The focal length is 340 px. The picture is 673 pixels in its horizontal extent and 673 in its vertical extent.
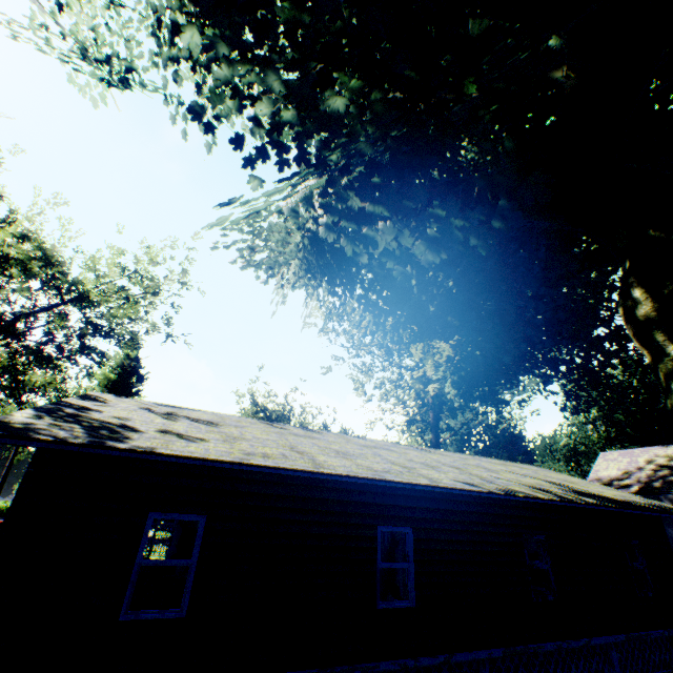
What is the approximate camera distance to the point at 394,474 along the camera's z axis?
7906mm

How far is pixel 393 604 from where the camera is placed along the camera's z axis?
762 cm

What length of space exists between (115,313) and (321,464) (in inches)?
753

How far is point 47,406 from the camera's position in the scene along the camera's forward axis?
7336 millimetres

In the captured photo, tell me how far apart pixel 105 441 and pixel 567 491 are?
1327cm

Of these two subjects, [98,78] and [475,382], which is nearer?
[98,78]

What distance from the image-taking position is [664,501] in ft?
89.2

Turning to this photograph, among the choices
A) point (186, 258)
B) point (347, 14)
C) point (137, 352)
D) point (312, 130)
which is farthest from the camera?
point (137, 352)

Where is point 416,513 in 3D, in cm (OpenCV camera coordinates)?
(208, 459, 871)

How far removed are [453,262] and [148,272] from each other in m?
20.5

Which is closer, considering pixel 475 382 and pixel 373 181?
pixel 373 181

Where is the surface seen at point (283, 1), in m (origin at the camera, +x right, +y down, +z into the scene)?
(-0.65, -4.12, 4.14)

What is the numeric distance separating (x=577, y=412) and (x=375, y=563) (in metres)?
8.16

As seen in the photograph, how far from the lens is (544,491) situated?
33.3 feet

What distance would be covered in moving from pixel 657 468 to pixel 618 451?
204 inches

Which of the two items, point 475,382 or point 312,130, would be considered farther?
point 475,382

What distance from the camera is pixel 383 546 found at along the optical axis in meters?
12.2

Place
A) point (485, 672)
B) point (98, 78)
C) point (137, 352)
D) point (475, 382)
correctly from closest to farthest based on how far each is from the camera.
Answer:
1. point (485, 672)
2. point (98, 78)
3. point (475, 382)
4. point (137, 352)

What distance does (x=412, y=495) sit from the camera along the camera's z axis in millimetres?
8859

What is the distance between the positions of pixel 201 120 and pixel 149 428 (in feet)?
19.8

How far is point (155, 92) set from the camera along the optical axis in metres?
9.80

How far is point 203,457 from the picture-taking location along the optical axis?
5.88 m

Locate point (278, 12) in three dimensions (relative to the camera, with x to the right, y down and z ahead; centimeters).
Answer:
(-73, -405, 420)
